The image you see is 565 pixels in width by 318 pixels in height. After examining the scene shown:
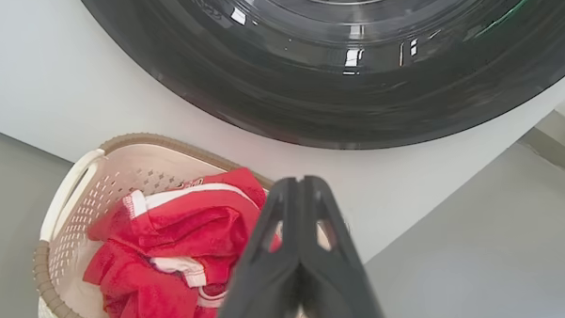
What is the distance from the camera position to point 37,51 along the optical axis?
0.47 meters

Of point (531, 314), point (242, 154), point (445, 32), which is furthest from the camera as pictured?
point (531, 314)

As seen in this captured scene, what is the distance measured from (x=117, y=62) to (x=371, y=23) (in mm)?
260

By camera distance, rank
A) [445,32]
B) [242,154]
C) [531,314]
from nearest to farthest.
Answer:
1. [445,32]
2. [242,154]
3. [531,314]

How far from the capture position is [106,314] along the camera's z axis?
18.65 inches

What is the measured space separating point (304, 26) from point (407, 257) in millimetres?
537

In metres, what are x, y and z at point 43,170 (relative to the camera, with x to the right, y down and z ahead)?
(-0.299, 0.015, 0.586)

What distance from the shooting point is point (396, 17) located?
1.396 feet

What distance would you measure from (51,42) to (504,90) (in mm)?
441

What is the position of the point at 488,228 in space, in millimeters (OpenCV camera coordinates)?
(476, 160, 1029)

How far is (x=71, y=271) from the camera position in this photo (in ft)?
1.50

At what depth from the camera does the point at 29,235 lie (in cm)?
52.7

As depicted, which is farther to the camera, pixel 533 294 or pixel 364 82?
pixel 533 294

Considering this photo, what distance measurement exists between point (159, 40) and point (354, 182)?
0.28 meters

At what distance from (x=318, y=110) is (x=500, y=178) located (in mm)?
983

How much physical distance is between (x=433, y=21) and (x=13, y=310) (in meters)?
0.50

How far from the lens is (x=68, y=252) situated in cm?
44.3

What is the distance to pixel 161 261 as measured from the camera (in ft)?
1.51

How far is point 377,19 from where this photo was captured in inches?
16.98

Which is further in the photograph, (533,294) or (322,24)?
(533,294)

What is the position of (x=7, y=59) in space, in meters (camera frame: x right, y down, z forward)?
(-0.289, -0.104, 0.486)

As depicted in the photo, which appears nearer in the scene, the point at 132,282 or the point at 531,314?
the point at 132,282

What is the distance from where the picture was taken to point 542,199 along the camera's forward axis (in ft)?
4.22
